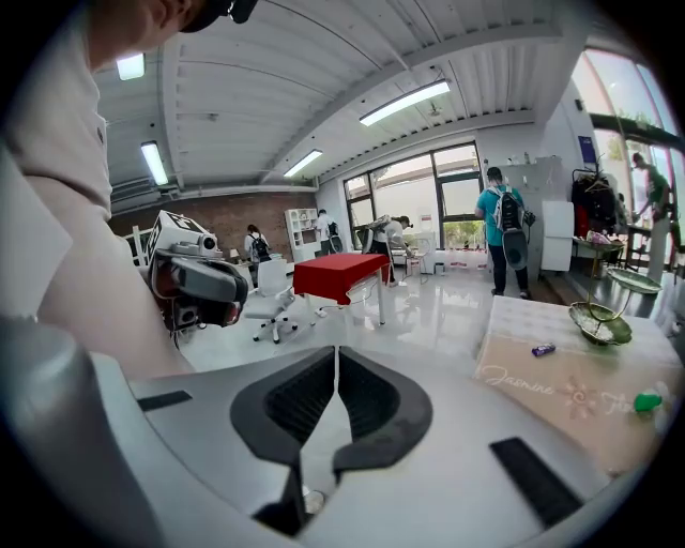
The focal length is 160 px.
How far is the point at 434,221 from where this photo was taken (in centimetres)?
320.7

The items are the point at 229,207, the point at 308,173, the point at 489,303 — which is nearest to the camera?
the point at 489,303

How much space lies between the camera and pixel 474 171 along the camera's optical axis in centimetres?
231.5

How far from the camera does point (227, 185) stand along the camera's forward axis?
10.763 ft

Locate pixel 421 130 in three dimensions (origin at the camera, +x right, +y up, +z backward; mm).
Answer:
(1611, 2745, -2399)

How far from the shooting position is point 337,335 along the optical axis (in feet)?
5.581

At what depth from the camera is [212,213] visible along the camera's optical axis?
3.145 metres

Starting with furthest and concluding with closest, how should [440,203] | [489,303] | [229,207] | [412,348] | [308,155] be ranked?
1. [229,207]
2. [440,203]
3. [308,155]
4. [489,303]
5. [412,348]

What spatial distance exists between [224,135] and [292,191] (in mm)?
2625

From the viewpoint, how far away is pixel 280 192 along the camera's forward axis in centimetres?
428.8

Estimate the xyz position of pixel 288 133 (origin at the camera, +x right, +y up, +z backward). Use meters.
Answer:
(-0.840, 2.281, -2.177)

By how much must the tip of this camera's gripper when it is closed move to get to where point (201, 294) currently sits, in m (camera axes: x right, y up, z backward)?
(-0.129, 0.028, -0.026)

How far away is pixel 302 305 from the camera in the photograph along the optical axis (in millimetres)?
2570

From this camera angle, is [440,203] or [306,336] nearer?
[306,336]

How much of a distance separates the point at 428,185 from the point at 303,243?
141.93 inches

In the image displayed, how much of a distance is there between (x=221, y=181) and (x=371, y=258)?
408.1cm

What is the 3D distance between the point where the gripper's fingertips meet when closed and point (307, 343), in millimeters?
1719

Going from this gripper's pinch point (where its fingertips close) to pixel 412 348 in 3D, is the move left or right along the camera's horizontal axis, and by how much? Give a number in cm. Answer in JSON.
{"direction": "right", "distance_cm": 67.1}

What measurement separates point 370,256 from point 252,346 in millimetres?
1656

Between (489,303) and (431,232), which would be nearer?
(489,303)

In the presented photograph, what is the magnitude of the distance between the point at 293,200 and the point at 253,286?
9.065 feet

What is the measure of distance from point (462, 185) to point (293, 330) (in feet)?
12.997

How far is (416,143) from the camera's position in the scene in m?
2.649

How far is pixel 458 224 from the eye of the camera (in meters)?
2.892

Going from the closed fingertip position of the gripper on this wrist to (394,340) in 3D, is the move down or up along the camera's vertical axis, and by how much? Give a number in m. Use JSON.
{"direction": "down", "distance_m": 0.638}

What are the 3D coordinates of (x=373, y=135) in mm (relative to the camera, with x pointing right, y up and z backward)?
(667, 2633, -2615)

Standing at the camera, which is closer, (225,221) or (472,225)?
(472,225)
